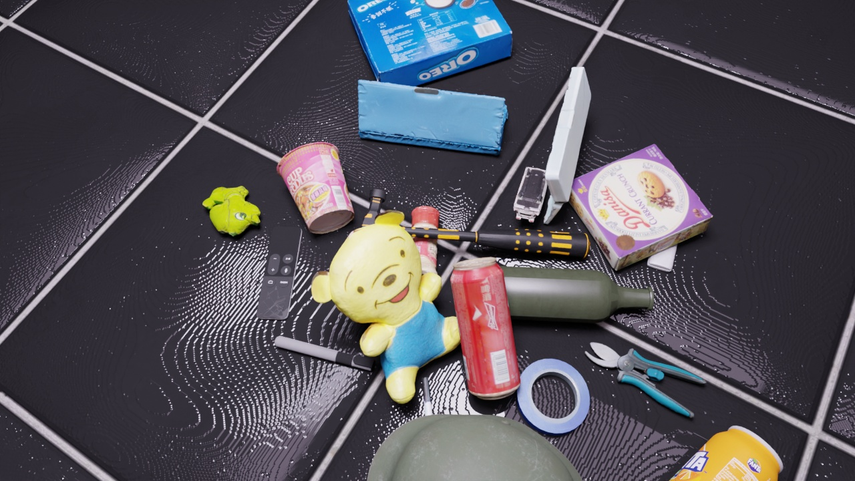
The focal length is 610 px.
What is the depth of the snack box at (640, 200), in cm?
87.7
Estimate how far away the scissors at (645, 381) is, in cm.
78.6
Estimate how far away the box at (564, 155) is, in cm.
88.4
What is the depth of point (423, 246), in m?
0.857
